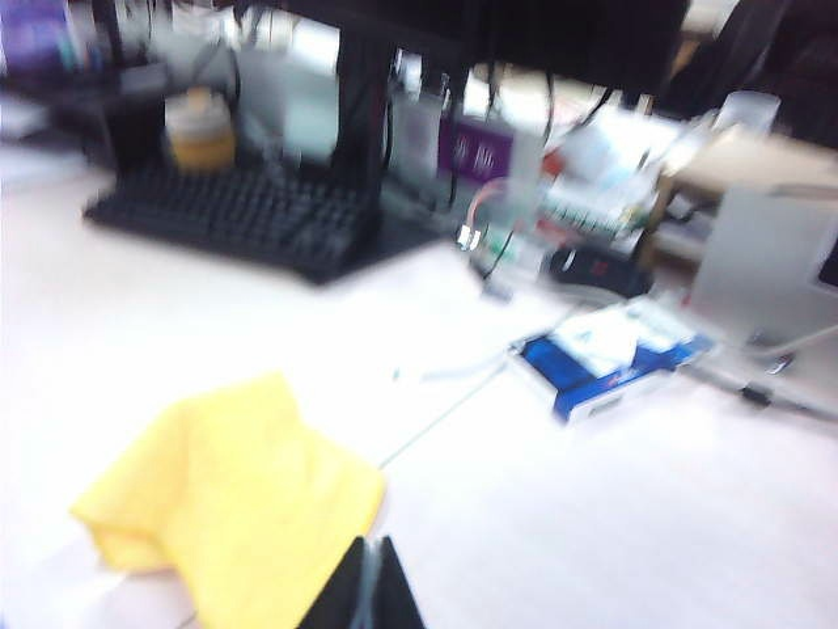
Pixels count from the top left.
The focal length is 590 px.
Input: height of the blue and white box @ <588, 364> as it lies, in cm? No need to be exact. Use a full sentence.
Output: In this pose, the height of the blue and white box @ <588, 364> is 3 cm.
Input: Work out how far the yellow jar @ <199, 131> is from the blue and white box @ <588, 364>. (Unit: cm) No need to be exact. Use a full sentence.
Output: As the crow flies, the yellow jar @ <199, 131> to the blue and white box @ <588, 364> is 60 cm.
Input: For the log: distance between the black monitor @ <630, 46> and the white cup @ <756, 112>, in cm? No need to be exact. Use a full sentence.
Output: As the crow flies, the black monitor @ <630, 46> to the white cup @ <756, 112> is 39 cm.
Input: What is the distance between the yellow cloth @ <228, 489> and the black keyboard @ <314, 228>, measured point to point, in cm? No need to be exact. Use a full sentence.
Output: The vector from the yellow cloth @ <228, 489> to the black keyboard @ <314, 228> has a length of 41 cm.
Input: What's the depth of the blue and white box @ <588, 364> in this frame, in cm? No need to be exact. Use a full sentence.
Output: The range from the camera to the blue and white box @ <588, 364> is 55 cm.
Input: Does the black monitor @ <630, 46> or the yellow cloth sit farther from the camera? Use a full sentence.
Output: Comparing how far the black monitor @ <630, 46> and the yellow cloth are from the camera, the farther is the black monitor.
